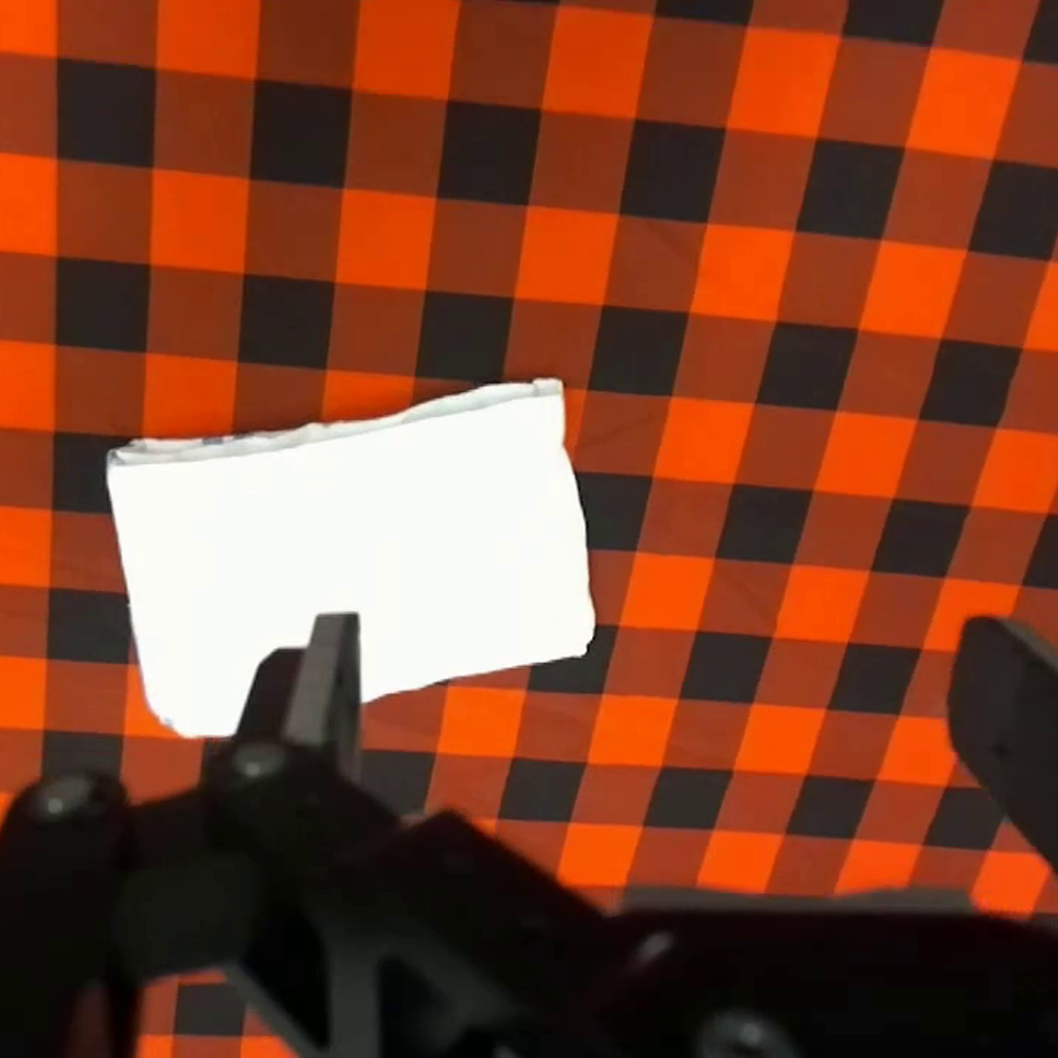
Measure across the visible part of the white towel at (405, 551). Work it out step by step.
Real size ≈ 22.4 cm
Endpoints: (130, 596), (582, 523)
Apparent size = √((582 - 130)² + (596 - 523)²) = 458 px
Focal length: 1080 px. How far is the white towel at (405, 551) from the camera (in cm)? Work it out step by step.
Distance = focal length × real size / apparent size = 1080 × 22.4 / 458 = 52.8 cm
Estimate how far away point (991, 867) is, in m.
0.616
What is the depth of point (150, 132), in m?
0.459
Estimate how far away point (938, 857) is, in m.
0.612
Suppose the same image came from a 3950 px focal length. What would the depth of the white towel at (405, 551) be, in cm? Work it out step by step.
Distance = focal length × real size / apparent size = 3950 × 22.4 / 458 = 193.2 cm
